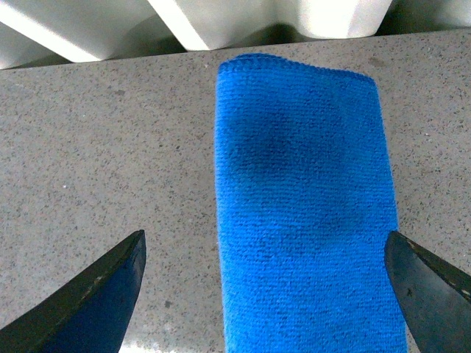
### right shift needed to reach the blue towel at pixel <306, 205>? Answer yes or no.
Yes.

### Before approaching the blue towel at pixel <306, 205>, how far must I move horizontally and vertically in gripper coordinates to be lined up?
Right: 2.9 cm and down: 2.0 cm.

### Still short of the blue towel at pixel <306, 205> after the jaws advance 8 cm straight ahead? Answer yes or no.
No.

